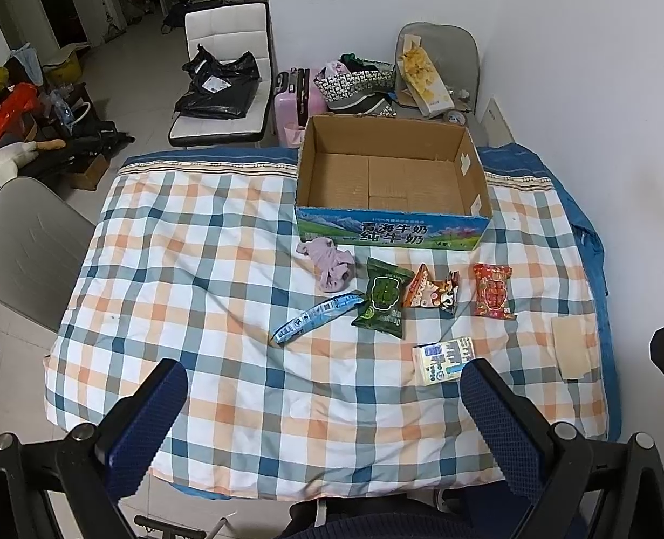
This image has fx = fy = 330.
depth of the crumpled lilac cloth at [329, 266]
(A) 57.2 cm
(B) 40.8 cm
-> A
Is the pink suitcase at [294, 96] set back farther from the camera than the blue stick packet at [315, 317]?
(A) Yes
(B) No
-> A
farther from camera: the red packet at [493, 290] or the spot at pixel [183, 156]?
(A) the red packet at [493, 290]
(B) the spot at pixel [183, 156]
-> B
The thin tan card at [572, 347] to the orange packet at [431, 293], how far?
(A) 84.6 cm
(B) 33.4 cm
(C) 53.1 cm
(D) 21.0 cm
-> B
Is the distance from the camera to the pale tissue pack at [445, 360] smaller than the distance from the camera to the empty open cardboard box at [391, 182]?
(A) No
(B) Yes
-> B
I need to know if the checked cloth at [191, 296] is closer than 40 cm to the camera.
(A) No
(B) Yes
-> A
